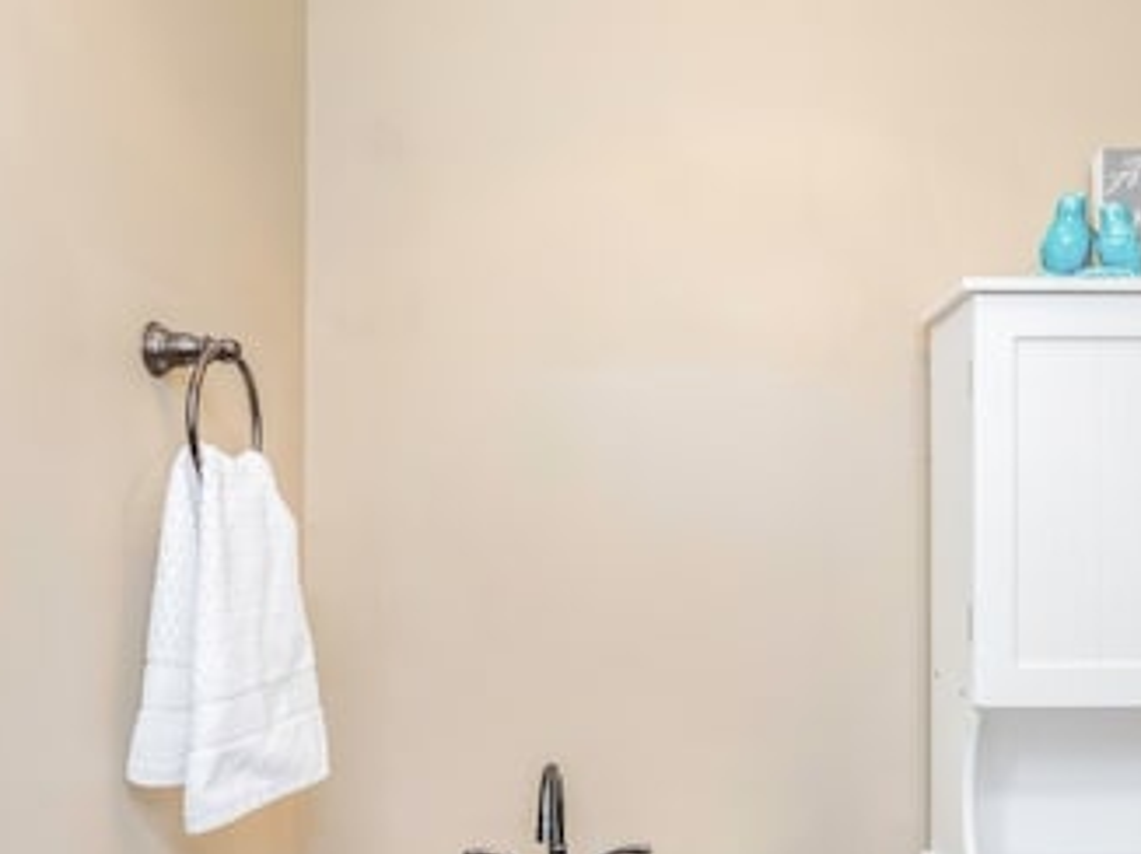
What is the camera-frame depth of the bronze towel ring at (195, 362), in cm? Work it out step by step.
Edges: (142, 329), (199, 466)
Real size across the view ≈ 16.4 cm
Size in pixels = √((199 - 142)² + (466 - 329)²) = 148 px
Focal length ≈ 1140 px
Depth = focal length × real size / size in pixels = 1140 × 16.4 / 148 = 126.3 cm
